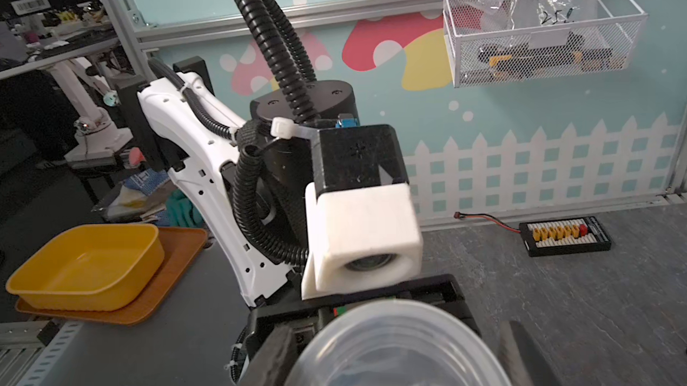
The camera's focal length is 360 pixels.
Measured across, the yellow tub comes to 0.256 m.
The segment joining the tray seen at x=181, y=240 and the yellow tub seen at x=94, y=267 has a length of 0.170 m.
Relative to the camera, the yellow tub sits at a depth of 0.762 m.
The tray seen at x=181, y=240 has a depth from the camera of 0.804 m.
